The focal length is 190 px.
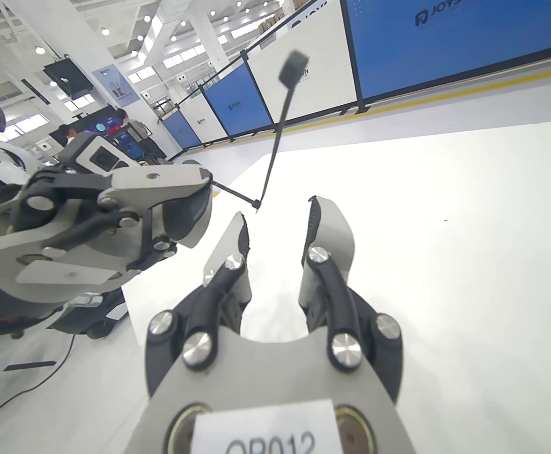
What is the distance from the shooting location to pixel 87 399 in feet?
3.810

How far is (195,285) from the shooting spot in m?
0.349

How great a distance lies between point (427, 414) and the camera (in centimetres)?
14.3

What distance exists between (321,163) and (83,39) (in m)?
3.917

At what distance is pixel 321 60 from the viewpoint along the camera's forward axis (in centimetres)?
181.5

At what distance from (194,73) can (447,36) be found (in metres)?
5.354

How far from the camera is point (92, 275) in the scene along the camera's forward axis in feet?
0.423

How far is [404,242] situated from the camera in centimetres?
24.6

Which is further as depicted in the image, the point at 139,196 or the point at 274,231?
the point at 274,231

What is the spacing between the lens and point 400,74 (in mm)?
1584

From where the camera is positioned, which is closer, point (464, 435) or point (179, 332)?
point (179, 332)

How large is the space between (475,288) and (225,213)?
45.7cm

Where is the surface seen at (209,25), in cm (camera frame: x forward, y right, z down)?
(419.1, -170.1, -410.8)

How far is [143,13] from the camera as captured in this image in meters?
3.813

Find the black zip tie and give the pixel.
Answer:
(277, 142)

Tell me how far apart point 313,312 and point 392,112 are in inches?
78.95

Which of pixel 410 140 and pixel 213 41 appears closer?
pixel 410 140

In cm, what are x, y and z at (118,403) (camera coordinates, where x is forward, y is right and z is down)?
(107.1, -95.7, 107.6)
